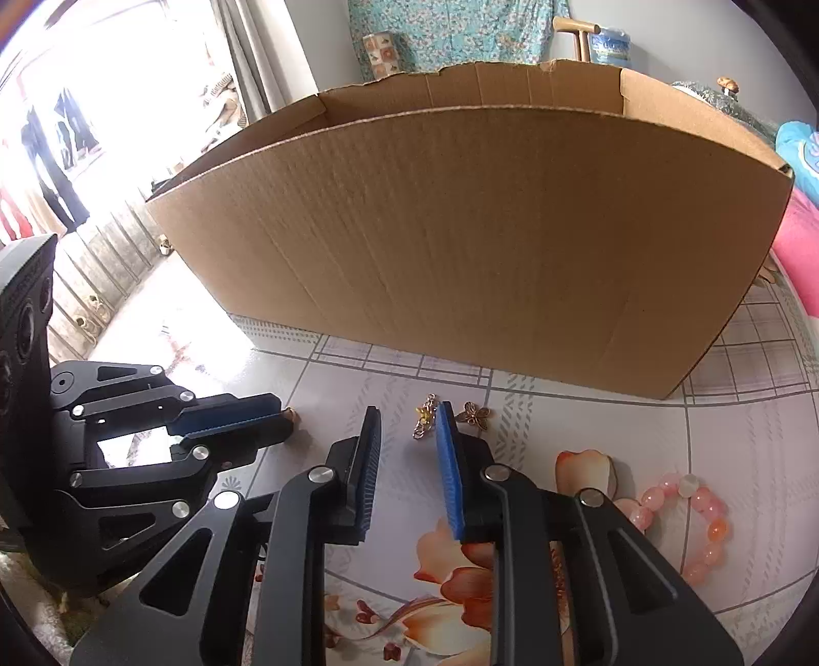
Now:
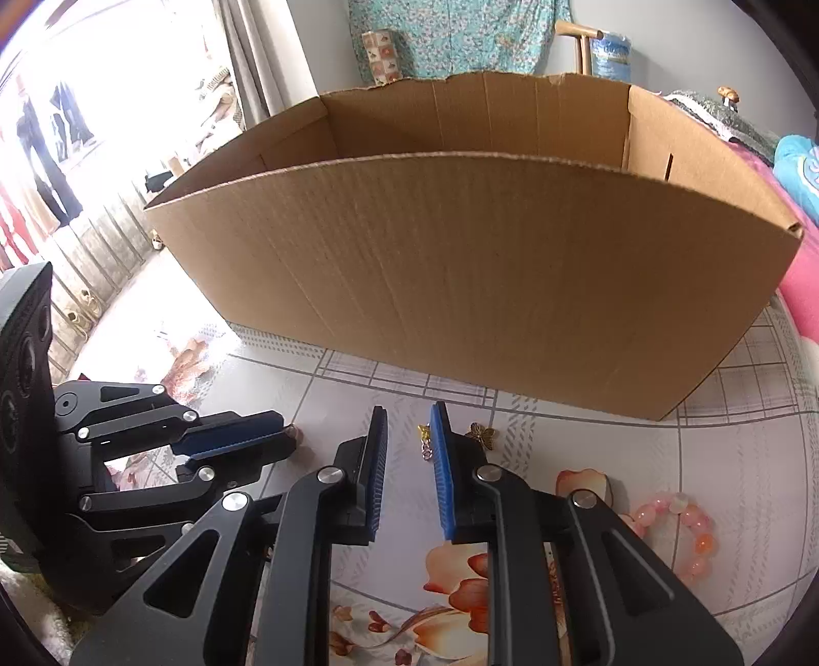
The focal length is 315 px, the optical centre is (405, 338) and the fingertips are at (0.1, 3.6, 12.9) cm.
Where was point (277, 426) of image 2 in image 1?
[273, 408]
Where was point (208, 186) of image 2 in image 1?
[203, 171]
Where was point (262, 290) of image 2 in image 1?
[256, 274]
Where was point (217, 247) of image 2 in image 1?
[212, 232]
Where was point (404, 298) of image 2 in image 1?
[387, 269]
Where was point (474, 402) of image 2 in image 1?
[469, 382]
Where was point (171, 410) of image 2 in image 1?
[168, 390]
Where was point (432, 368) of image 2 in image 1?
[426, 349]
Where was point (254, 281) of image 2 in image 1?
[249, 265]
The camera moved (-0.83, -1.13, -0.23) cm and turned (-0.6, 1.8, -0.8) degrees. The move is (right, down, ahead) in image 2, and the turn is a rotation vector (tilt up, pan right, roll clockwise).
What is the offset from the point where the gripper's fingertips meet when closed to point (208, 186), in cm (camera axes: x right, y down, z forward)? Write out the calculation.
Match in image 1: (203, 171)
Lens distortion: too large to triangulate
Depth ≈ 17.5 cm
Right of the camera ≈ -14.3 cm
Down from the camera ≈ -11.0 cm
From the fingertips = (right, down, depth) − fingertips = (-14.3, -11.0, 17.5) − (0.1, 3.6, 12.9) = (-14.4, -14.6, 4.6) cm
Between the fingers? no
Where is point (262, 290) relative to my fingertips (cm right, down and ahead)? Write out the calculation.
Match in image 1: (256, 274)
Lens distortion: too large to triangulate
Depth ≈ 14.9 cm
Right of the camera ≈ -7.4 cm
Down from the camera ≈ -2.5 cm
From the fingertips = (right, down, depth) − fingertips = (-7.4, -2.5, 14.9) − (0.1, 3.6, 12.9) = (-7.5, -6.1, 2.0) cm
Between the fingers? no
